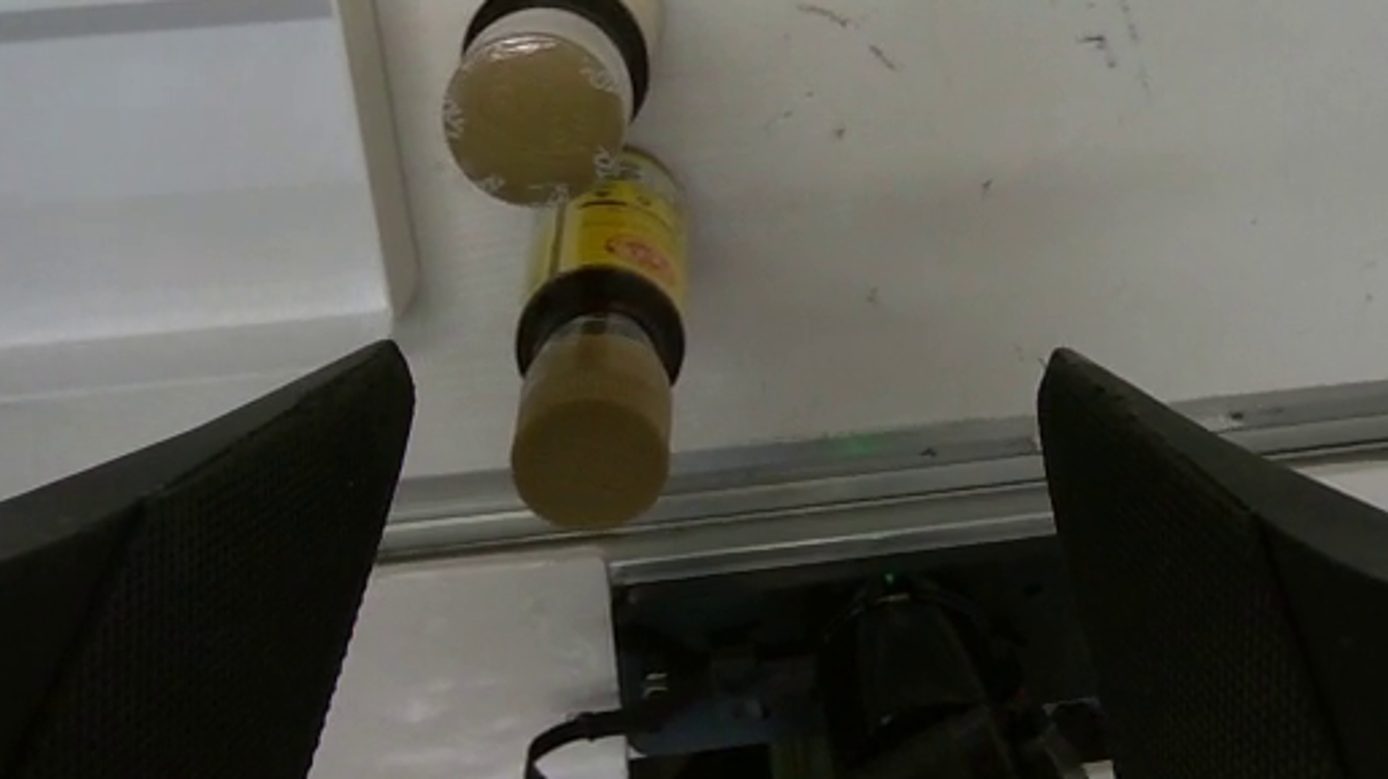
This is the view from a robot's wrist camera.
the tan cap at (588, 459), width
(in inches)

1.0 inches

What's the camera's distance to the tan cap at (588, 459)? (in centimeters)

18.4 centimeters

